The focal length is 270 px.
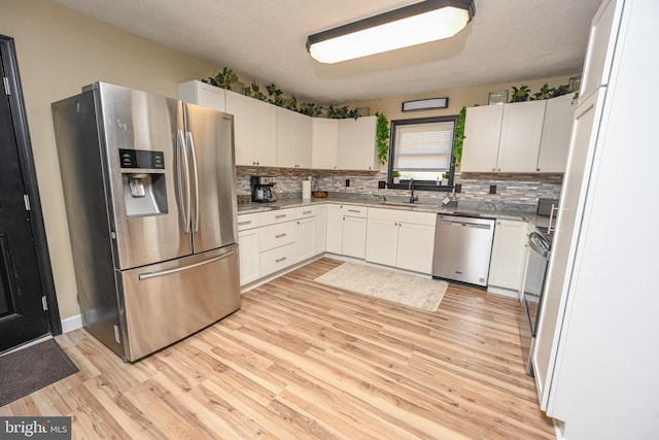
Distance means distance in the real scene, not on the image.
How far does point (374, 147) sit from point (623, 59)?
10.1 ft

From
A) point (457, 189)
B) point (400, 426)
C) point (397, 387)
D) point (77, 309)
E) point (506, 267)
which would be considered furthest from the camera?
point (457, 189)

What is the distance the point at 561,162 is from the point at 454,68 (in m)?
1.53

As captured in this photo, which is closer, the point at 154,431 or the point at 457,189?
the point at 154,431

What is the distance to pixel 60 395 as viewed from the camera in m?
1.59

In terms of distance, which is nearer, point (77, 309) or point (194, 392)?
point (194, 392)

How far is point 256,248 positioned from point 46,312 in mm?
1715

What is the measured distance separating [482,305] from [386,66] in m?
2.75

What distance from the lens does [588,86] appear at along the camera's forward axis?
1.36 metres

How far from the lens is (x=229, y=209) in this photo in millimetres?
2355

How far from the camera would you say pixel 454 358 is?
6.59 feet

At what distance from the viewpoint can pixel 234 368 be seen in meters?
1.85

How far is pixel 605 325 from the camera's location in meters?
1.21

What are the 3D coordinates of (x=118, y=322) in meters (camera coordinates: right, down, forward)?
(-1.44, 0.70, 1.84)

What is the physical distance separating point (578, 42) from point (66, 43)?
4.12 m

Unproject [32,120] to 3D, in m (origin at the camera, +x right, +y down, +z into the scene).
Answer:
(-2.13, -0.72, 1.92)

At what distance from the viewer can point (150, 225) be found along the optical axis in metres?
1.83

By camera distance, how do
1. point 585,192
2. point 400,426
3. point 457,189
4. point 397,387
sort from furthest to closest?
1. point 457,189
2. point 397,387
3. point 400,426
4. point 585,192

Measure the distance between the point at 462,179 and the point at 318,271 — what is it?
93.4 inches

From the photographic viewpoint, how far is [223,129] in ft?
7.32

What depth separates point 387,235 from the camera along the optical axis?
3.69 m

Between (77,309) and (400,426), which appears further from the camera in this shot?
(77,309)

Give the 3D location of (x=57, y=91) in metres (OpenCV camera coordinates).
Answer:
(-2.04, -0.96, 2.01)
